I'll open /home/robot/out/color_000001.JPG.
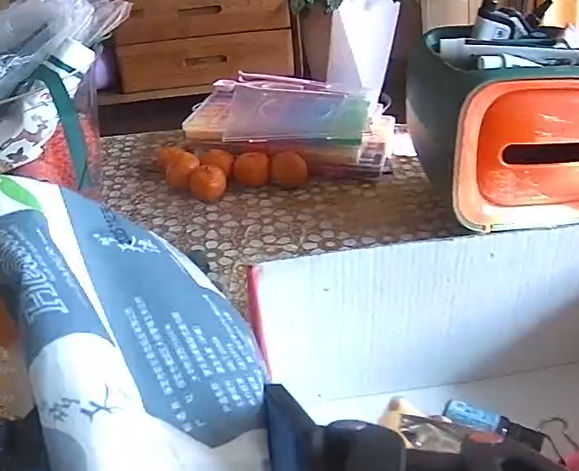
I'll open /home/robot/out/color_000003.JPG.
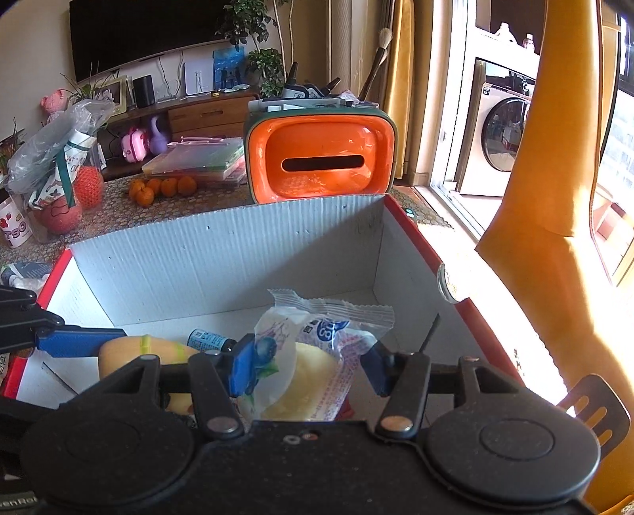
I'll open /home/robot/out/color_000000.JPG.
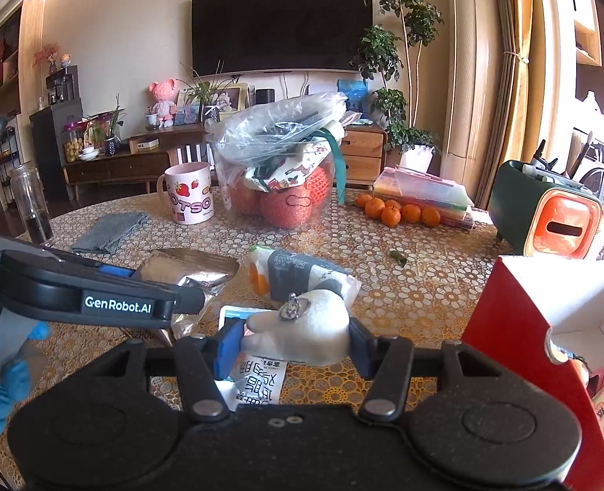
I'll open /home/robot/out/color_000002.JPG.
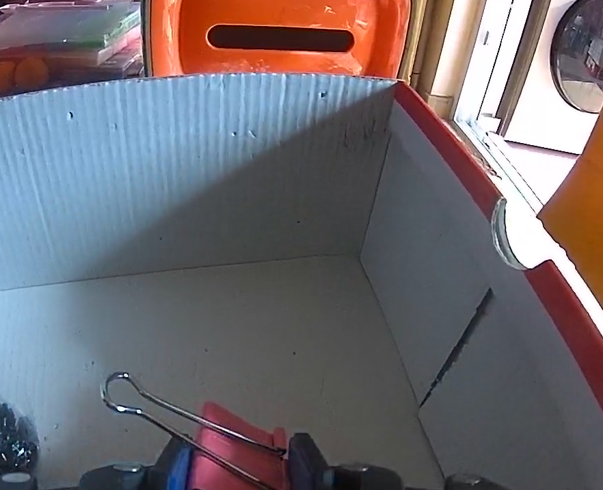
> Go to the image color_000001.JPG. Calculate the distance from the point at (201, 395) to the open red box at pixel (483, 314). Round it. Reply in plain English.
Looks like 27 centimetres.
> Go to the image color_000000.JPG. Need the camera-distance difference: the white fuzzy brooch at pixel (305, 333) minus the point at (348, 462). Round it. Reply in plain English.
The white fuzzy brooch at pixel (305, 333) sits 8 centimetres further back.
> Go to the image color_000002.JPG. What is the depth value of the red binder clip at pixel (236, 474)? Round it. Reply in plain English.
Roughly 12 centimetres from the viewpoint.
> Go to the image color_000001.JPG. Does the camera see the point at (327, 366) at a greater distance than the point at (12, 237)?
Yes
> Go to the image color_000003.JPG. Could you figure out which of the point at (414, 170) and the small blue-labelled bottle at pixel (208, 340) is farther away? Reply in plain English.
That's the point at (414, 170).
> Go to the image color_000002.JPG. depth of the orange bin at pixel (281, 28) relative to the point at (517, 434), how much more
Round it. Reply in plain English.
It's 18 centimetres deeper.
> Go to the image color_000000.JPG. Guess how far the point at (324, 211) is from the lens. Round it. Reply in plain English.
The point at (324, 211) sits about 51 centimetres away.
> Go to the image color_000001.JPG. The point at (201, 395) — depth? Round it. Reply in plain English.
It's 12 centimetres away.
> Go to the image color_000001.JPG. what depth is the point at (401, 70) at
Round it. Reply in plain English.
Looks like 191 centimetres.
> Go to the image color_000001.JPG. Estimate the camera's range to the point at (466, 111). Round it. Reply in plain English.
About 44 centimetres.
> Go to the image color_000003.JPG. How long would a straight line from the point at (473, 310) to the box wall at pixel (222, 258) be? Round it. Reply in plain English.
Best guess: 19 centimetres.
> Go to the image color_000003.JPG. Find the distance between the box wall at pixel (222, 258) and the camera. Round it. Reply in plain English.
It's about 23 centimetres away.
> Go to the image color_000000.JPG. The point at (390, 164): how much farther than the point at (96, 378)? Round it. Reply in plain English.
158 centimetres, approximately.
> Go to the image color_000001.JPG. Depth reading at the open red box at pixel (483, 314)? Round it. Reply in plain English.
About 36 centimetres from the camera.
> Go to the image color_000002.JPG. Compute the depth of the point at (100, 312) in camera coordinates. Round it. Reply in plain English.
Close to 23 centimetres.
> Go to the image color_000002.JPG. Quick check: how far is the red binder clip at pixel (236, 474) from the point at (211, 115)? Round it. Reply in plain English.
About 15 centimetres, straight-line.
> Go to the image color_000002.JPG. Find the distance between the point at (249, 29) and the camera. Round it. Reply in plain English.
I'd say 33 centimetres.
